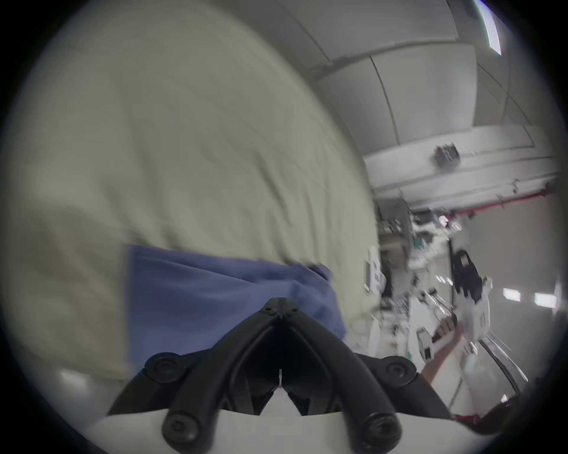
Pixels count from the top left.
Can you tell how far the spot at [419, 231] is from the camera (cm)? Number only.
204.4
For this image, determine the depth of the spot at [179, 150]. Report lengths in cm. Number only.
15.5
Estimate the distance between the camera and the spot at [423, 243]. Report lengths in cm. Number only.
202.2
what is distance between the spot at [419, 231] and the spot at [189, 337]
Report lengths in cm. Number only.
290.3
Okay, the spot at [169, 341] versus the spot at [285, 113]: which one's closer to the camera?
spot at [169, 341]
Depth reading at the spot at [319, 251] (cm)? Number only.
37.1
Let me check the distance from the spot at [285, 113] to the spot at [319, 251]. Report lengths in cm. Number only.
35.3
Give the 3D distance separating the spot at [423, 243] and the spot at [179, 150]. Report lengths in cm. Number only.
296.3
